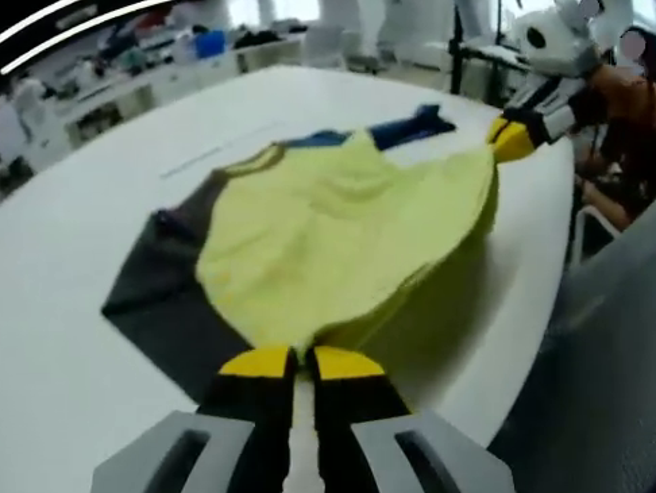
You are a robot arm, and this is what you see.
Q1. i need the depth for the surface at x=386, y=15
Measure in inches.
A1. 129.3in.

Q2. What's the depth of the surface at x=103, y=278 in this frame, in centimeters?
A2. 27.3cm.

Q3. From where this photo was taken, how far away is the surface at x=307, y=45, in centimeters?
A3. 208.5cm.

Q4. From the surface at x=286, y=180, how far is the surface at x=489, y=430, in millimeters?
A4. 371mm.

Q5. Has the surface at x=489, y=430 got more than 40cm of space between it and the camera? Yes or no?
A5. No.

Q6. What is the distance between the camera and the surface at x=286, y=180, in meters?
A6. 0.386m.

